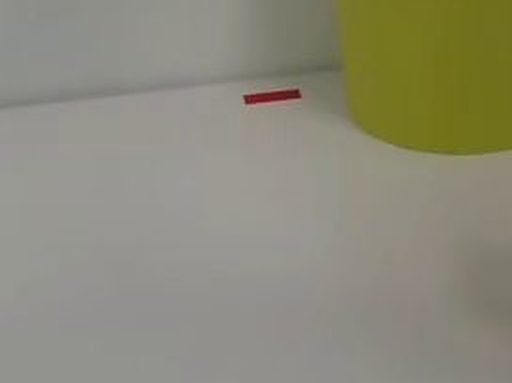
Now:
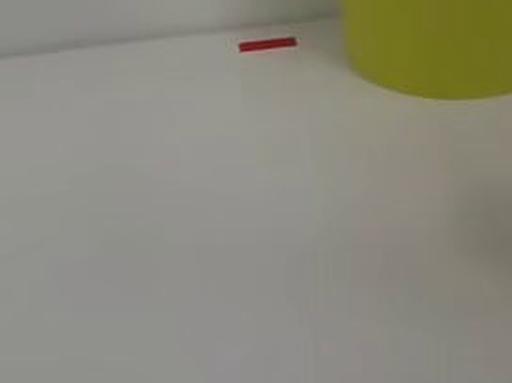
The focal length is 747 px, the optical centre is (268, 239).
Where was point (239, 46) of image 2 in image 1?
[244, 98]
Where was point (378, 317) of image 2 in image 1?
[381, 380]
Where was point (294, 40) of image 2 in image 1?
[298, 93]
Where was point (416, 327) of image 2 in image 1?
out of view
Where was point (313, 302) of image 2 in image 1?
[317, 363]
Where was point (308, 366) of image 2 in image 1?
out of view
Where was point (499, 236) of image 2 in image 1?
[500, 296]
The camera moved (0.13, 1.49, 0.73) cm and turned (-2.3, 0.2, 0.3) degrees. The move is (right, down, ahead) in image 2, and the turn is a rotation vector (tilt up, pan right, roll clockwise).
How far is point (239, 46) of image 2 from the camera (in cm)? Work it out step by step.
In image 1: (244, 98)
Lens distortion: small
With the camera's turn undone = (244, 98) rotated by (2.3, -0.2, -0.3) degrees = (240, 67)
Shift in y = 67 - 46 = 21 px
Pixels from centre = 67 - 239 = -172 px
Depth = (focal length · move down - pixels from centre · move ahead) / shift = (747 · 1.49 - (-172) · 0.73) / 21 = (1113.03 - (-125.56)) / 21 = 1238.59 / 21 = 59.0 cm
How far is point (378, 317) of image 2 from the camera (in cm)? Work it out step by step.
In image 1: (381, 380)
Lens distortion: small
With the camera's turn undone = (381, 380) rotated by (2.3, -0.2, -0.3) degrees = (378, 349)
Shift in y = 349 - 317 = 32 px
Pixels from centre = 349 - 239 = 110 px
Depth = (focal length · move down - pixels from centre · move ahead) / shift = (747 · 1.49 - 110 · 0.73) / 32 = (1113.03 - 80.3) / 32 = 1032.73 / 32 = 32.3 cm
